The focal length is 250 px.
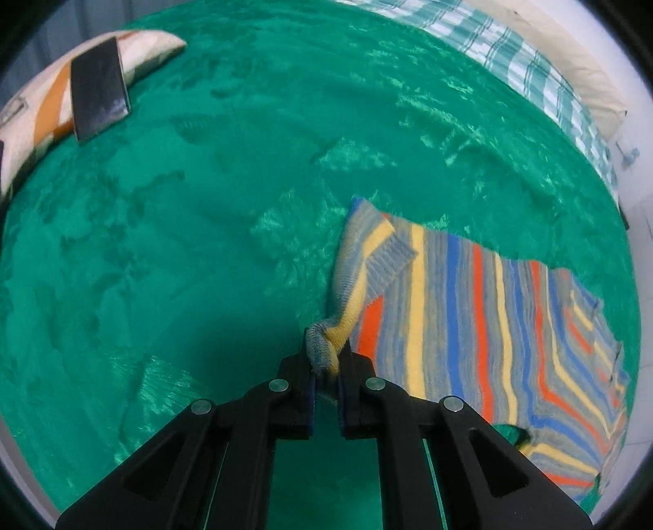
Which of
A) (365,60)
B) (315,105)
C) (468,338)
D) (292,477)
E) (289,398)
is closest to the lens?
(289,398)

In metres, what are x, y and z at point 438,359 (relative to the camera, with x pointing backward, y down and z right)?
(-0.134, 0.053, 0.070)

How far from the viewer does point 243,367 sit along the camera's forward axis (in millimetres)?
123

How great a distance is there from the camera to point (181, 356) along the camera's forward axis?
0.119m

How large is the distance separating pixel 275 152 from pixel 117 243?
0.437 feet

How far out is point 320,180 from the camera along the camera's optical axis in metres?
0.168

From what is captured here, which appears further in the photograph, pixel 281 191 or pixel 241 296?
pixel 281 191

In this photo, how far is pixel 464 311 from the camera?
0.148m

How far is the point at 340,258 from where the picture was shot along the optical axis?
0.485 feet

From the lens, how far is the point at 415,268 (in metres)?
0.151

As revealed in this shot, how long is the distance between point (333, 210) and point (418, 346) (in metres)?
0.100

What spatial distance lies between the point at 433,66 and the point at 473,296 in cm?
42.8

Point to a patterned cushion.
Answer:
(45,106)

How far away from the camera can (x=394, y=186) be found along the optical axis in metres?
0.177

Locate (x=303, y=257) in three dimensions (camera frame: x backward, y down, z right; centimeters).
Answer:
(-14.8, -0.8, -1.1)

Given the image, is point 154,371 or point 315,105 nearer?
point 154,371

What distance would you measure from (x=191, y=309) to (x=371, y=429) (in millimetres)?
112

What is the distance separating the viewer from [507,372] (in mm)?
139
